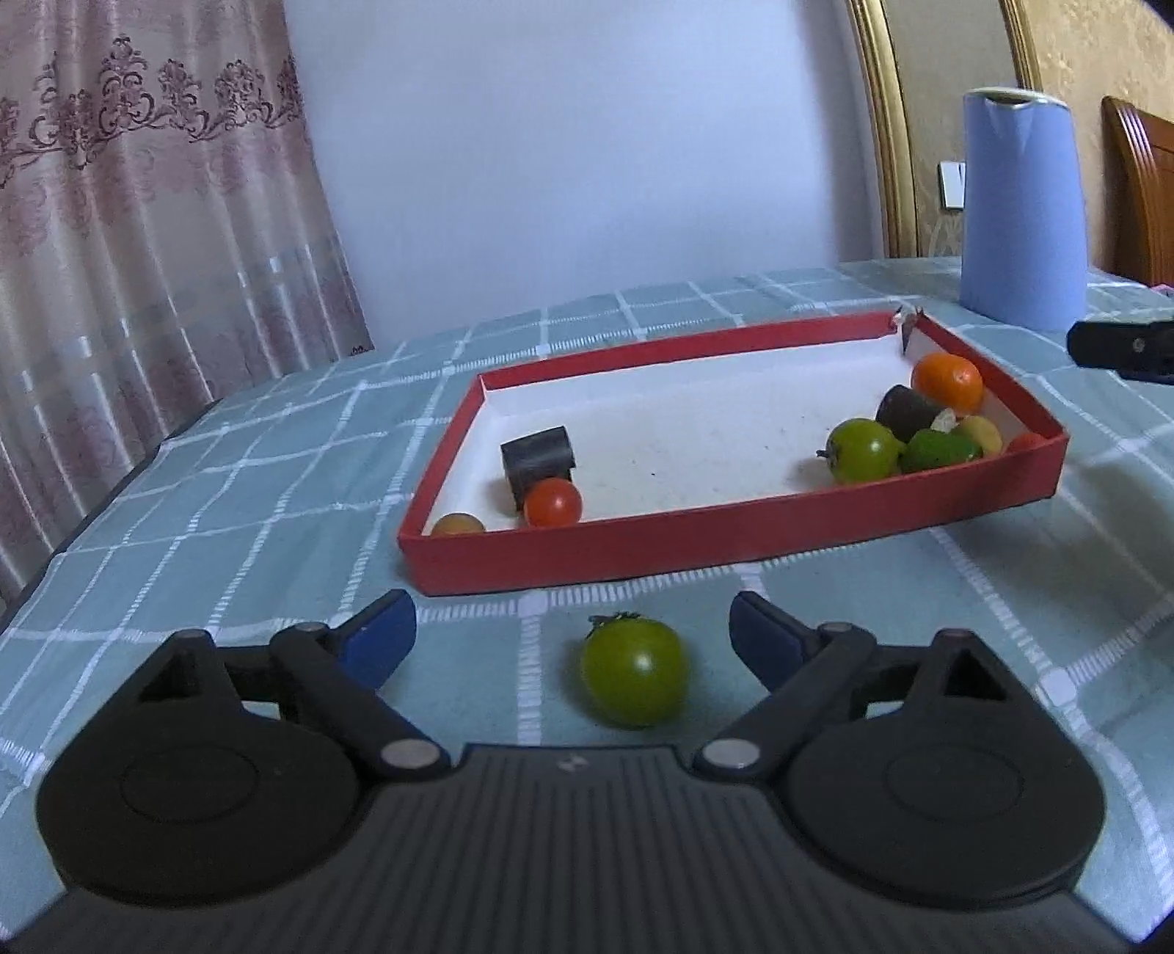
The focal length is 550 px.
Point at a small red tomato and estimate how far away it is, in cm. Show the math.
Pixel: (552, 501)
Endpoints: (524, 502), (582, 502)
Apparent span = 582 - 524 = 58 px
Physical span ≈ 2.6 cm
Depth = focal length · physical span / apparent span = 550 · 2.6 / 58 = 24.7 cm
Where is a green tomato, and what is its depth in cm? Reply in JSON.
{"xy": [633, 667], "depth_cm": 14.9}
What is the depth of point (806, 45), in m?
0.754
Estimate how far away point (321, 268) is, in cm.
120.1
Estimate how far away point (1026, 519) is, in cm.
18.6
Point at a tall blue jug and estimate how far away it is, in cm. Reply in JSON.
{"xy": [1000, 249], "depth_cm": 36.2}
